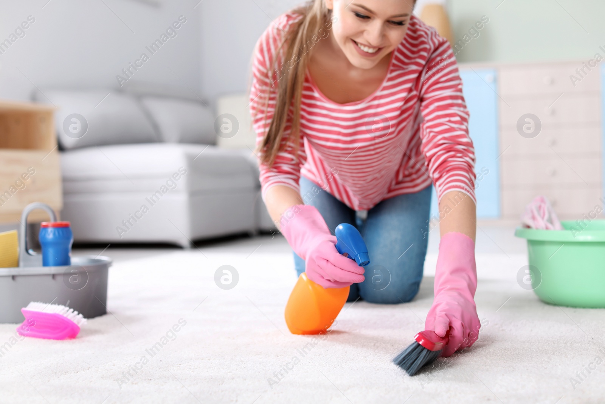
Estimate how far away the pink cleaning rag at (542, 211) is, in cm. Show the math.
Edges: (521, 220), (559, 220)
Physical size across the line of sight ~ 7.7 cm
Apparent size = 559 - 521 = 38 px
Focal length ~ 540 px
Depth = focal length * physical size / apparent size = 540 * 7.7 / 38 = 109.4 cm
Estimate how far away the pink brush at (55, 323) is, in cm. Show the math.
Edges: (21, 311), (86, 319)
Physical size across the line of sight ~ 11.6 cm
Apparent size = sqrt((86 - 21)**2 + (319 - 311)**2) = 65 px
Depth = focal length * physical size / apparent size = 540 * 11.6 / 65 = 96.4 cm
